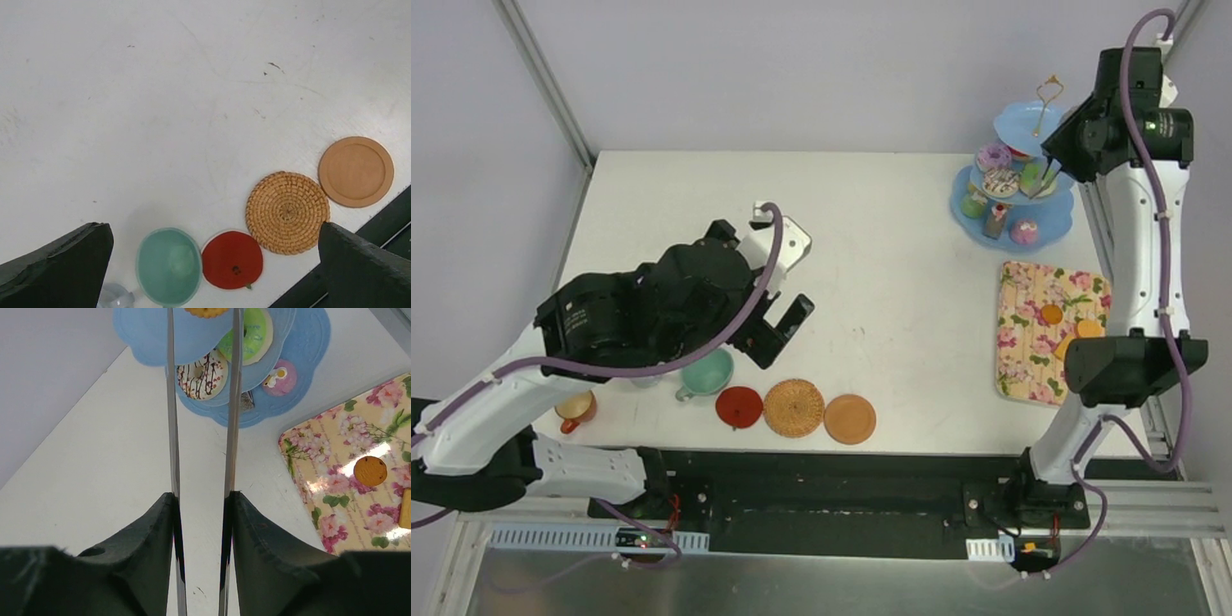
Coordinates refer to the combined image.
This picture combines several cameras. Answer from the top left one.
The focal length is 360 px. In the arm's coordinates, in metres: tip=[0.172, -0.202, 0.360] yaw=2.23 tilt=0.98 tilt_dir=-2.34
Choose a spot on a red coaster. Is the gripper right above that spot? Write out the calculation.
Red coaster: at (232, 259)
Spot straight below the gripper: (269, 223)
Offset right in the image ~ -0.051 m
Offset up in the image ~ -0.049 m
Image right, in the arm's axes = (cos(yaw), sin(yaw)) = (cos(2.23), sin(2.23)) = (-0.612, 0.790)
Image up, in the arm's axes = (-sin(yaw), cos(yaw)) = (-0.790, -0.612)
Move = offset right * image right + offset up * image up = -0.051 * (-0.612, 0.790) + (-0.049) * (-0.790, -0.612) = (0.070, -0.010) m
New position = tip + move = (0.172, -0.202) + (0.070, -0.010) = (0.242, -0.212) m
Length of the move = sqrt(0.070**2 + (-0.010)**2) = 0.071 m
Lined up (within 0.02 m)? 0.071 >= 0.02, so no
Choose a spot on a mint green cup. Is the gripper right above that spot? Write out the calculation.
Mint green cup: at (169, 265)
Spot straight below the gripper: (269, 223)
Offset right in the image ~ -0.137 m
Offset up in the image ~ -0.059 m
Image right, in the arm's axes = (cos(yaw), sin(yaw)) = (cos(2.23), sin(2.23)) = (-0.612, 0.790)
Image up, in the arm's axes = (-sin(yaw), cos(yaw)) = (-0.790, -0.612)
Move = offset right * image right + offset up * image up = -0.137 * (-0.612, 0.790) + (-0.059) * (-0.790, -0.612) = (0.130, -0.072) m
New position = tip + move = (0.172, -0.202) + (0.130, -0.072) = (0.302, -0.274) m
Length of the move = sqrt(0.130**2 + (-0.072)**2) = 0.149 m
Lined up (within 0.02 m)? 0.149 >= 0.02, so no
